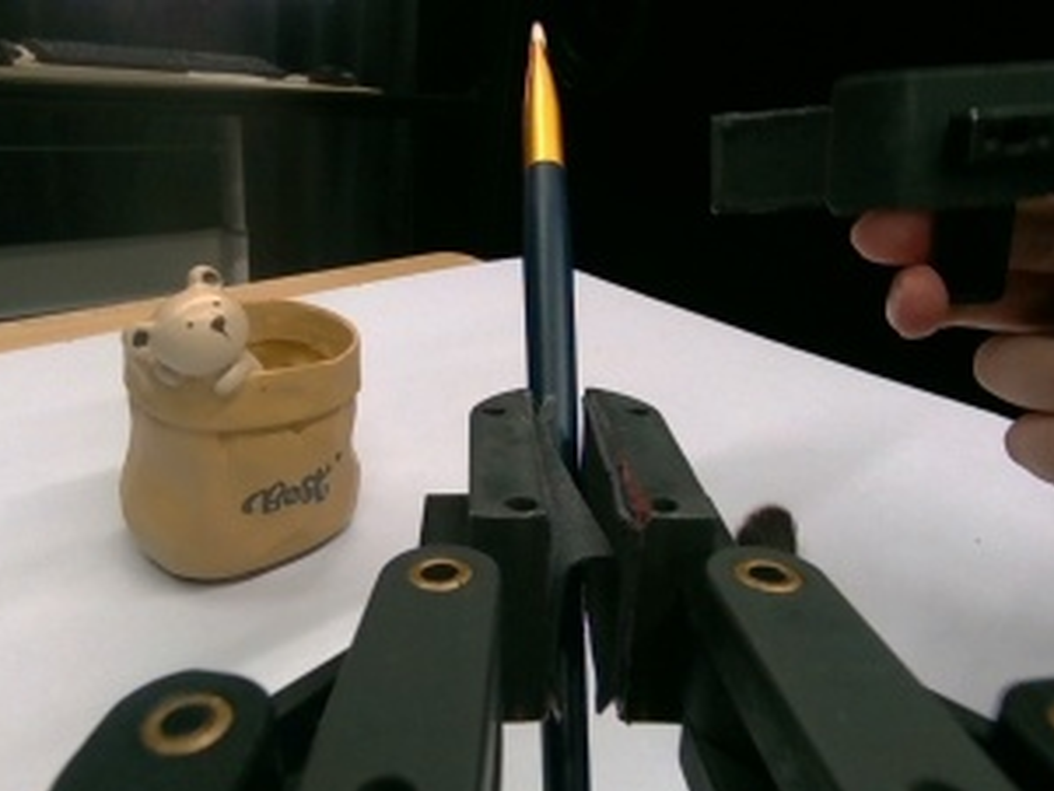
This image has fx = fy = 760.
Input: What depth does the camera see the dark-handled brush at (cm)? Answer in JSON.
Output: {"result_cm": 10.2}
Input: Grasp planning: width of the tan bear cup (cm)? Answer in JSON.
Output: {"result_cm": 7.2}
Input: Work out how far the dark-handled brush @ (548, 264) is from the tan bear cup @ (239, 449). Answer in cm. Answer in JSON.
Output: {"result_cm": 16.6}
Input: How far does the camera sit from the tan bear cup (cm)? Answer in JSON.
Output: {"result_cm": 24.1}
